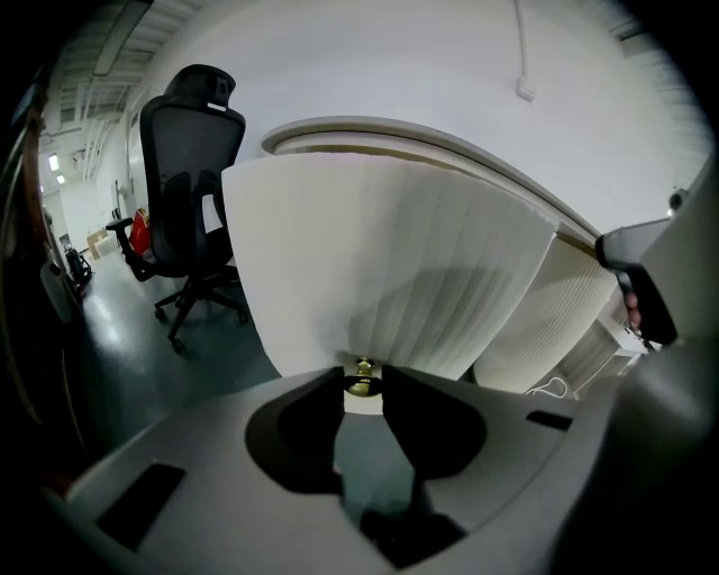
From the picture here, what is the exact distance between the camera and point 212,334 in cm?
66.8

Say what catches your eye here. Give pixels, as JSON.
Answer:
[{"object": "black office chair", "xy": [192, 190]}, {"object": "small brass knob", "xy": [363, 367]}]

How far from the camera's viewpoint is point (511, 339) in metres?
0.536

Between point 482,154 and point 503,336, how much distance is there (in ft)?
2.464

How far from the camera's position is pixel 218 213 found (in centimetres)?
56.2

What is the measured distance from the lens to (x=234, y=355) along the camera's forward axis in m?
0.623

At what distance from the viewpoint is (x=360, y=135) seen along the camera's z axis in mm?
143

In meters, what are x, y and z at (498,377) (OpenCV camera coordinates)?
(0.559, 0.370, 0.526)

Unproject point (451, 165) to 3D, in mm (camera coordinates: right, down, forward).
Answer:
(98, -132, 147)

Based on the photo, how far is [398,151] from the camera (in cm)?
13.8

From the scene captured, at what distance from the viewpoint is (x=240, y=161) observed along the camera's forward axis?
0.655 meters

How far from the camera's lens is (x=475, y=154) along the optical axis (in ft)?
0.454
